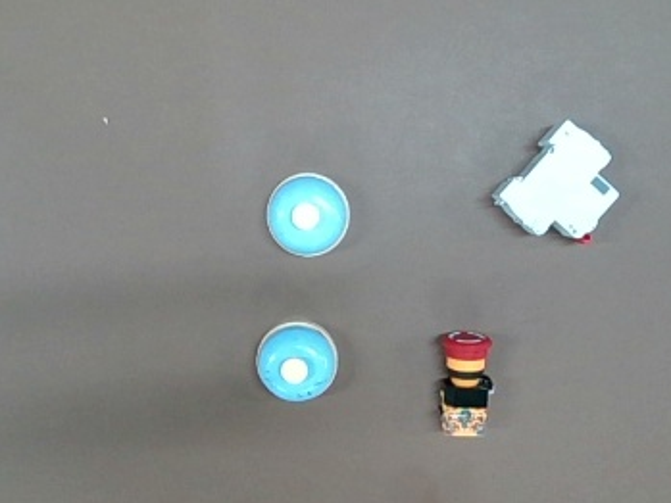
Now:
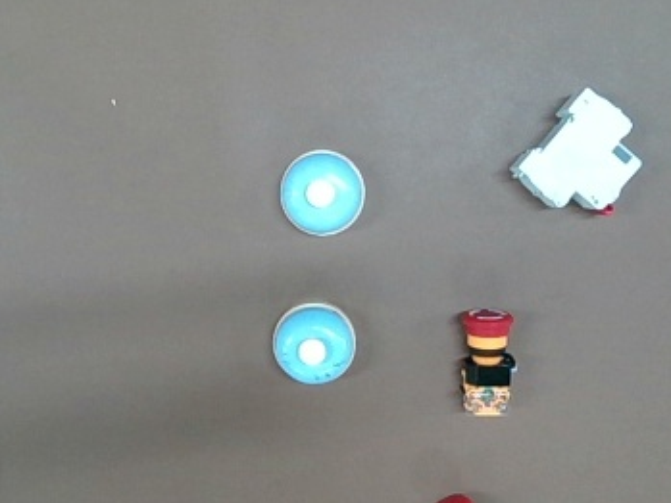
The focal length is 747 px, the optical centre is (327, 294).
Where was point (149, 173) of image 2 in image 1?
[138, 191]
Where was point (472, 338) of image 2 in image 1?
[451, 360]
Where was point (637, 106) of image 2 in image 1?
[616, 138]
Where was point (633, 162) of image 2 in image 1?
[611, 192]
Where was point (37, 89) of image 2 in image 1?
[30, 106]
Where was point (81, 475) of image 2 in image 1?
[65, 484]
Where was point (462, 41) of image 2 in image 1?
[448, 70]
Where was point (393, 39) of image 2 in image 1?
[380, 66]
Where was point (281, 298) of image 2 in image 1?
[266, 316]
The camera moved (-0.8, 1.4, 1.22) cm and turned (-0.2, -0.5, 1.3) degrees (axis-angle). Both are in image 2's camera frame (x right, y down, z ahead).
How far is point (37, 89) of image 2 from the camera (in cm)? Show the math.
In image 1: (30, 106)
Lens distortion: small
Corrected for the turn = (30, 106) rotated by (0.2, 0.5, -1.3) degrees = (33, 111)
Disparity in y = 111 − 89 = 22 px
Pixels from centre = 111 − 294 = -183 px
Depth = (focal length × move down − pixels from centre × move ahead) ÷ disparity = (747 × 1.4 − (-183) × 1.22) ÷ 22 = (1045.8 − (-223.26)) ÷ 22 = 1269.06 ÷ 22 = 57.7 cm
